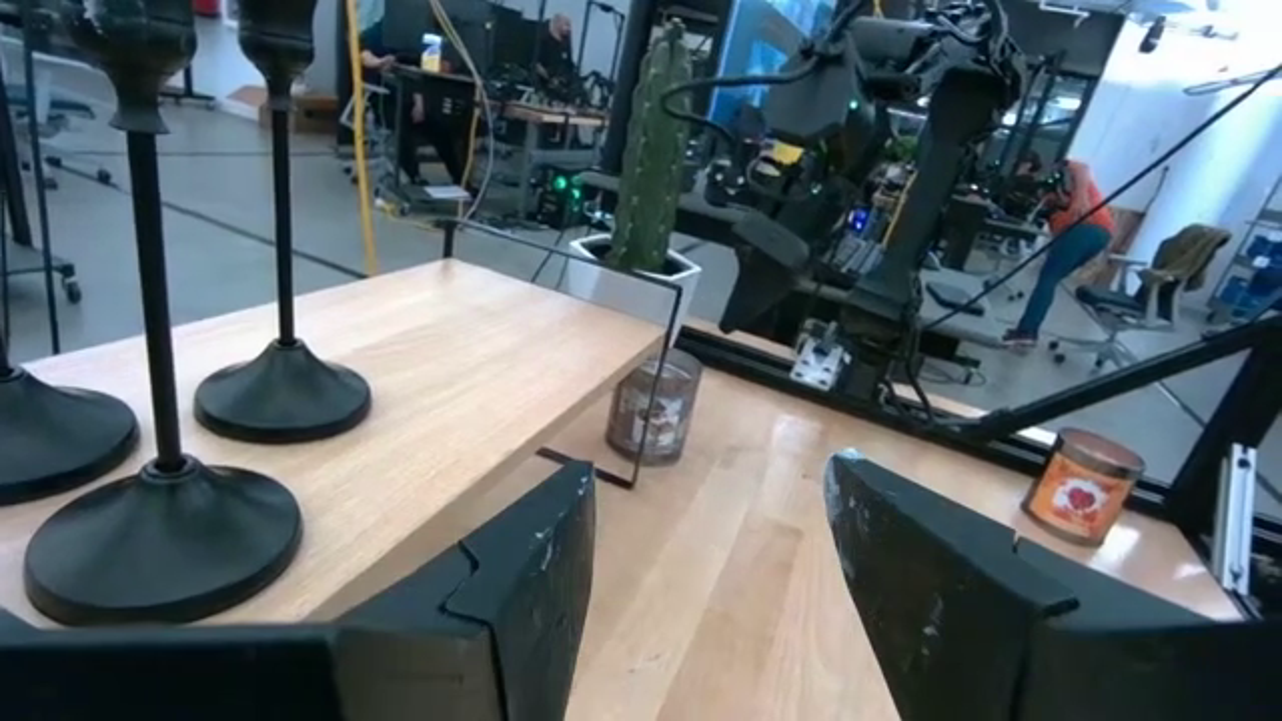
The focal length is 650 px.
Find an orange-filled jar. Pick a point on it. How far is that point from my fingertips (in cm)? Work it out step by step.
Where the fingertips would meet: pixel (706, 480), depth ≈ 11.0 cm
Orange-filled jar: pixel (1074, 501), depth ≈ 61.6 cm
Ahead = object depth - fingertip depth = 61.6 - 11.0 = 50.6 cm
Right of the fingertips ≈ 40.0 cm
Down from the fingertips ≈ 11.0 cm
Straight-line distance = √(ahead² + right² + down²) = √(50.6² + 40.0² + 11.0²) = 65.4 cm
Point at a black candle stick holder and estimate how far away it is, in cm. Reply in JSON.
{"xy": [175, 539], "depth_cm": 18.6}
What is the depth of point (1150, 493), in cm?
73.1
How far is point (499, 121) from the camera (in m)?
5.284
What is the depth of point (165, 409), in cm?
18.3
